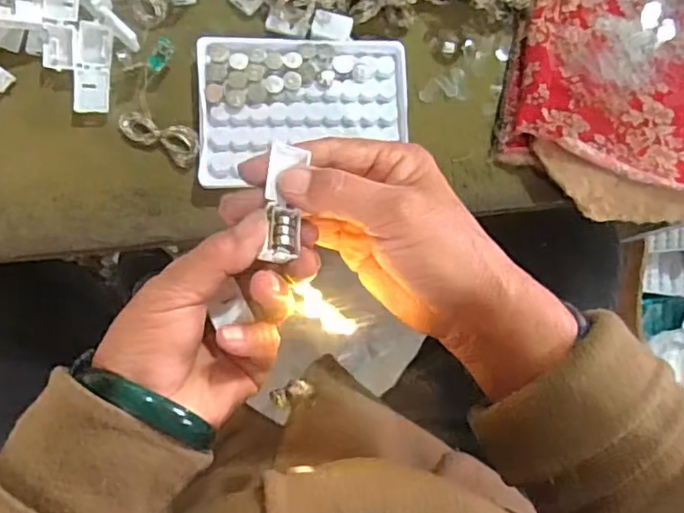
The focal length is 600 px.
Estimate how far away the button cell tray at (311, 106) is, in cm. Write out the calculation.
Endpoints: (198, 112), (407, 112)
Real size ≈ 12.9 cm
Size in the image = 407 - 198 = 209 px
Distance = focal length × real size / size in the image = 600 × 12.9 / 209 = 37.0 cm
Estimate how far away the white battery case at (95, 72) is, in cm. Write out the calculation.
Endpoints: (94, 21), (90, 113)
Real size ≈ 5.5 cm
Size in the image = √((94 - 90)² + (113 - 21)²) = 92 px
Distance = focal length × real size / size in the image = 600 × 5.5 / 92 = 35.9 cm
